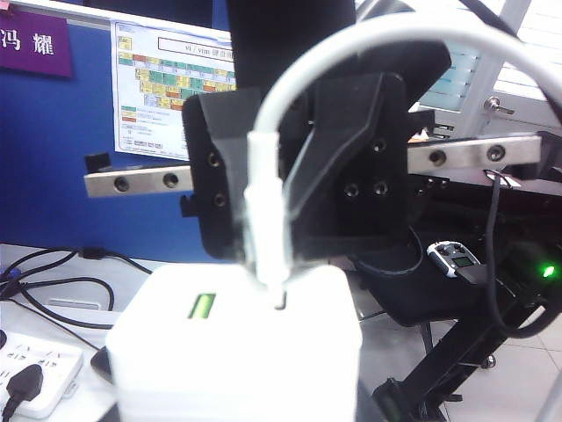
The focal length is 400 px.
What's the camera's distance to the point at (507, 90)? roughly 186.8 cm
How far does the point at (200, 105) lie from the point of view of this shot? roughly 13.4 cm
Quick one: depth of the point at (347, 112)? roughly 12.5 cm
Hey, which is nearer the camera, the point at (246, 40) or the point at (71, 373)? the point at (246, 40)
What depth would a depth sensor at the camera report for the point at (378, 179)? roughly 13.8 cm
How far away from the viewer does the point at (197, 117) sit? roughly 13.6 cm
